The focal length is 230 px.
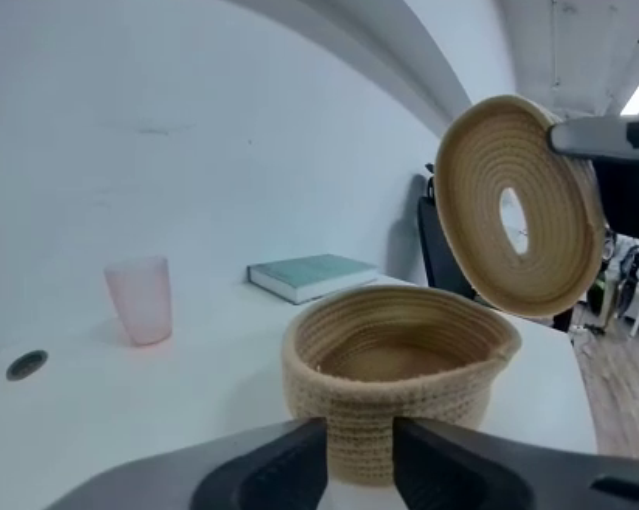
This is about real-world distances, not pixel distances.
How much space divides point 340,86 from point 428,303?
0.63 m

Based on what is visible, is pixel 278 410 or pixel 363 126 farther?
pixel 363 126

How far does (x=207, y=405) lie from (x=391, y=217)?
2.754 ft

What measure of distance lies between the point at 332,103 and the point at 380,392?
0.68 m

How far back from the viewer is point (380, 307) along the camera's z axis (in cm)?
22.5

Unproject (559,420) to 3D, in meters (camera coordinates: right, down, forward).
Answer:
(0.238, 0.158, 0.121)

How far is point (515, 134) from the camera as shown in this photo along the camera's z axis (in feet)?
0.52

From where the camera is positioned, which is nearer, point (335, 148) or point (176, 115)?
point (176, 115)

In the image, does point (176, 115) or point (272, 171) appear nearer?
point (176, 115)

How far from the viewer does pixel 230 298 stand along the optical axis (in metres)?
0.42

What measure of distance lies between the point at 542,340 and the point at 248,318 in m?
0.50

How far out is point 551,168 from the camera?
0.14m

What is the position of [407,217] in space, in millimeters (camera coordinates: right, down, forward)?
(369, -168, 961)

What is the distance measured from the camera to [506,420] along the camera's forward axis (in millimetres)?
139

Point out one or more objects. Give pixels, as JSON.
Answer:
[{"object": "box wall", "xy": [393, 354]}]

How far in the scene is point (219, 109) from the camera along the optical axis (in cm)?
40.6

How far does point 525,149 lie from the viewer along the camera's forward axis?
15.3cm

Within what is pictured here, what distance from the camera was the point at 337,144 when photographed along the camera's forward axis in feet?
2.04
